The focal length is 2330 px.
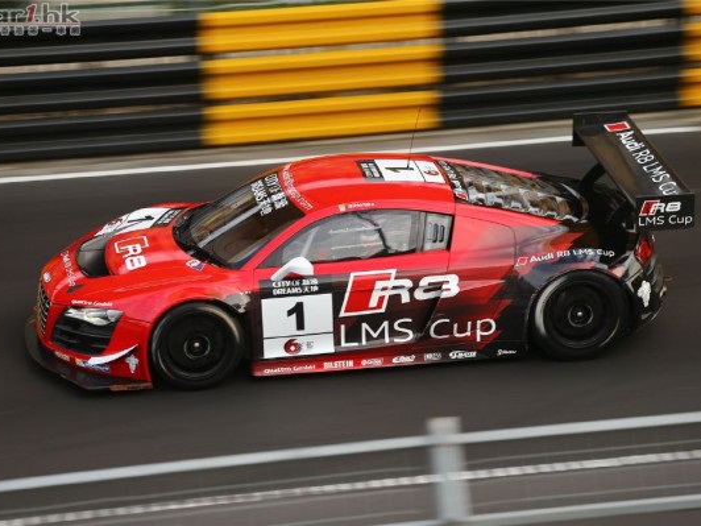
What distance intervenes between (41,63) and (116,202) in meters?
2.15

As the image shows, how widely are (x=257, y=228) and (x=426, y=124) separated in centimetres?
839

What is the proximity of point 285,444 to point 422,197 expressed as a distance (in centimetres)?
226

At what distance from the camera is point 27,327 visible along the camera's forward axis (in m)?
16.2

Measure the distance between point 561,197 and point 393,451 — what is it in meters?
8.21

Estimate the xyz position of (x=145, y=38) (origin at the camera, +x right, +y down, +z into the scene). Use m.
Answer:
(-1.99, -2.18, 22.72)

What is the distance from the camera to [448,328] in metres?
15.1

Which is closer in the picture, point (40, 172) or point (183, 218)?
point (183, 218)

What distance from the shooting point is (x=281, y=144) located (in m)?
23.3

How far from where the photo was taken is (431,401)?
14717mm

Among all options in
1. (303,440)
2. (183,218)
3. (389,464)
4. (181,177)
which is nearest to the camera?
(389,464)

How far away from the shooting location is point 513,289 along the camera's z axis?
15.2 meters

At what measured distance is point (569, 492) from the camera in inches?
355

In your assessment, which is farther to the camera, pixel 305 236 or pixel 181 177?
pixel 181 177

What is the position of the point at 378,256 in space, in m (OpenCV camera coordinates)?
(0.18, -0.04, 15.00)

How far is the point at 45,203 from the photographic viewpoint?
20.9 meters

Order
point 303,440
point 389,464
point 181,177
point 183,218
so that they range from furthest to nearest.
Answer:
point 181,177, point 183,218, point 303,440, point 389,464

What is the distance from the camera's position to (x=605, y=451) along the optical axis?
8.81 metres

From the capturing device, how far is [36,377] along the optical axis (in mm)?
15436

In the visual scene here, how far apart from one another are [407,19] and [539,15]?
4.64 feet

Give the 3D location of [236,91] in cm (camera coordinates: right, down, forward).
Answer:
(-111, -167, 2282)

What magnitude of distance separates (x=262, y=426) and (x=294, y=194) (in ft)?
6.42
